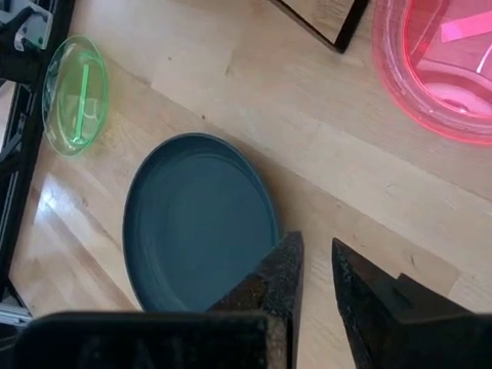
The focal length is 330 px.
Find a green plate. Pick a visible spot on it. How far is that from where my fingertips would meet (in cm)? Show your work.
Where the fingertips would meet: pixel (313, 243), depth ≈ 10.9 cm
Green plate: pixel (75, 95), depth ≈ 44.7 cm
Ahead = object depth − fingertip depth = 44.7 − 10.9 = 33.8 cm
Right of the fingertips ≈ -29.0 cm
Down from the fingertips ≈ -14.2 cm
Total distance = √(ahead² + right² + down²) = √(33.8² + (-29.0)² + (-14.2)²) = 46.7 cm
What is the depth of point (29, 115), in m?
0.482
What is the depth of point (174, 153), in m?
0.321
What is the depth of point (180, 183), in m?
0.329
